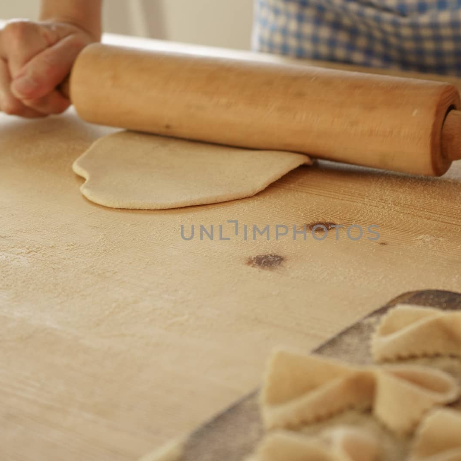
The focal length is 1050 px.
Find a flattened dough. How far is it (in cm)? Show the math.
Position in the image: (174, 170)
Endpoints: (74, 170), (309, 162)
Size in the image = √((309 − 74)² + (170 − 162)²) = 235 px
True size ≈ 14.4 cm
Depth = focal length × true size / size in the image = 1050 × 14.4 / 235 = 64.3 cm
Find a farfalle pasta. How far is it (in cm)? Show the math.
Position in the image: (348, 390)
Endpoints: (263, 390), (459, 393)
Size in the image = √((459 − 263)² + (393 − 390)²) = 196 px
True size ≈ 8.3 cm
Depth = focal length × true size / size in the image = 1050 × 8.3 / 196 = 44.5 cm
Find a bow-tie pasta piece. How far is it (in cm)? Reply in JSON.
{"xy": [444, 334], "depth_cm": 47.0}
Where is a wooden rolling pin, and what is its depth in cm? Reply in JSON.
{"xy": [277, 107], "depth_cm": 64.8}
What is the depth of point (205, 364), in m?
0.473
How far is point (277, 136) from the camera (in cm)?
65.0
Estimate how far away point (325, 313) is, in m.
0.502
